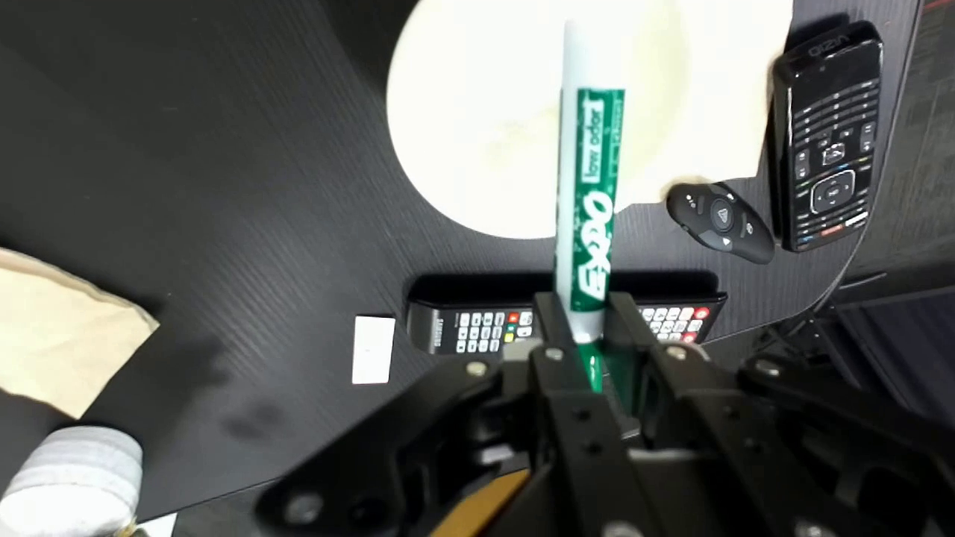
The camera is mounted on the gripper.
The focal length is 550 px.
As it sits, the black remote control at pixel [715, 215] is 2.7 cm tall.
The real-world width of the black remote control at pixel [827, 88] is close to 5.8 cm.
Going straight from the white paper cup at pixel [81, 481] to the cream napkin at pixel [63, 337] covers 9.9 cm.
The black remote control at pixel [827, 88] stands 1.8 cm high.
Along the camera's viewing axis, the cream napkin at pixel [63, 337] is 31.8 cm out.
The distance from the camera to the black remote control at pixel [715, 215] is 32.2 cm.
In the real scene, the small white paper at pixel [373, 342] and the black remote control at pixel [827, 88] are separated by 30.6 cm, point to point.
